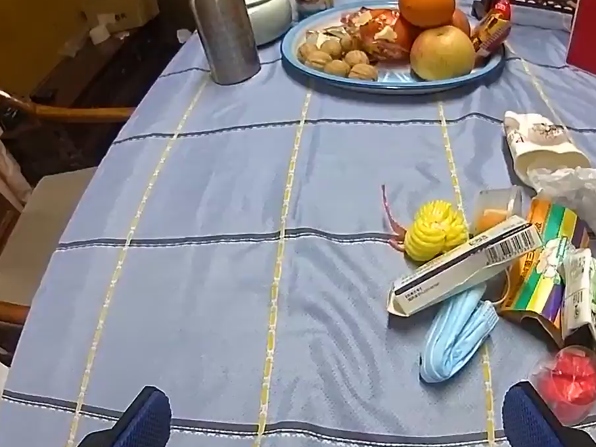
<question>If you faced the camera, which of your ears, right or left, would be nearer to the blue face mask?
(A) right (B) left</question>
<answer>(B)</answer>
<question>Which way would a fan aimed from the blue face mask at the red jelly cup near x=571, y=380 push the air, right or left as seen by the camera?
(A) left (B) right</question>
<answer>(B)</answer>
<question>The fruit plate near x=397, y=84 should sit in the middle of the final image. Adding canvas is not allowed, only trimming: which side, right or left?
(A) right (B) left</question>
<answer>(B)</answer>
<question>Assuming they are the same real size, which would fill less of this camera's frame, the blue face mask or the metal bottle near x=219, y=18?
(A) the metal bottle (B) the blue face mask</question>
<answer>(A)</answer>
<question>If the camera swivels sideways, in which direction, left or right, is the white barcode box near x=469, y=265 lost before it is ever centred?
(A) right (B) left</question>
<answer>(B)</answer>
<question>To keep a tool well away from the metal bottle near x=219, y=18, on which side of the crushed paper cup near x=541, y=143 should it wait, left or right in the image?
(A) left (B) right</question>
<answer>(B)</answer>
